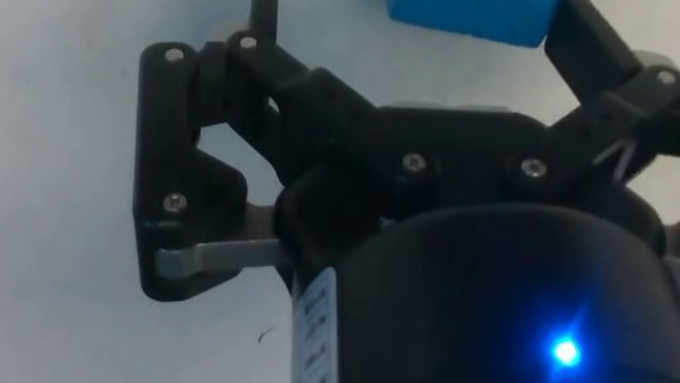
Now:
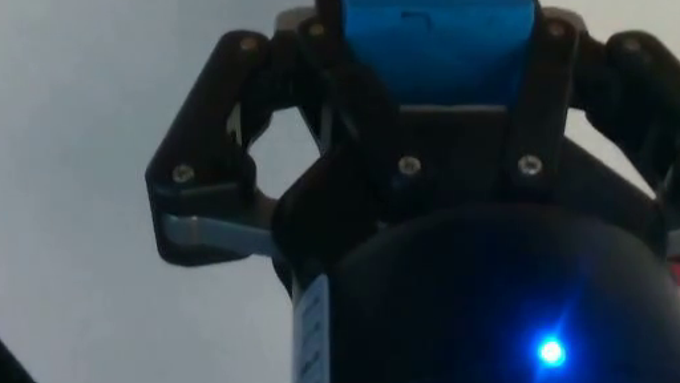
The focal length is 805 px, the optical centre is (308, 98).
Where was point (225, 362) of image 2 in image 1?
[141, 350]
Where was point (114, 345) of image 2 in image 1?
out of view
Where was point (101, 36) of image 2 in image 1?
out of view
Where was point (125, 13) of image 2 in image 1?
out of view
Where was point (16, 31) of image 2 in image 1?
out of view
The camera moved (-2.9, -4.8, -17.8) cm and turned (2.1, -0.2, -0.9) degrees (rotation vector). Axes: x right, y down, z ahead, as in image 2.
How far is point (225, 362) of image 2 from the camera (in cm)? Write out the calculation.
Match in image 1: (141, 350)
Lens distortion: small
Corrected for the turn = (141, 350) rotated by (-2.1, 0.2, 0.9) degrees = (138, 380)
Shift in x = 138 - 225 = -87 px
Pixels from centre = 138 - 308 = -170 px
Depth = (focal length · move right - pixels from centre · move ahead) / shift = (805 · (-2.9) - (-170) · (-17.8)) / (-87) = (-2334.5 - 3026) / (-87) = -5360.5 / (-87) = 61.6 cm
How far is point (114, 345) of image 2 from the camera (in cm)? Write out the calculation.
Match in image 1: out of view, so can't triangulate
Depth by eye ≈ 60.7 cm
